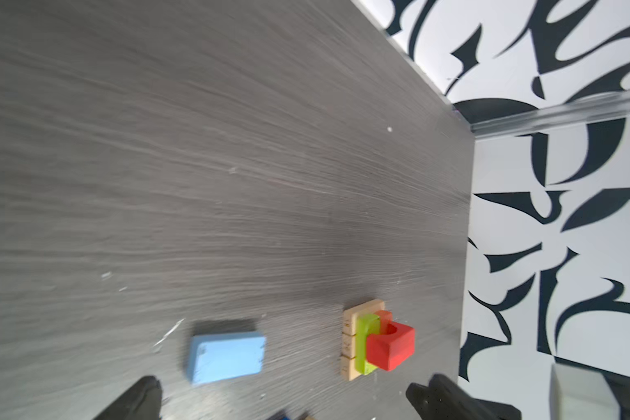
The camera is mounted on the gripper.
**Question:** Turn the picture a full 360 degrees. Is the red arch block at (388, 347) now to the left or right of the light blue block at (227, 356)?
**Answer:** Right.

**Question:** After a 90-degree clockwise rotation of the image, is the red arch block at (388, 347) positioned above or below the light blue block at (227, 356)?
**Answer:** Below.

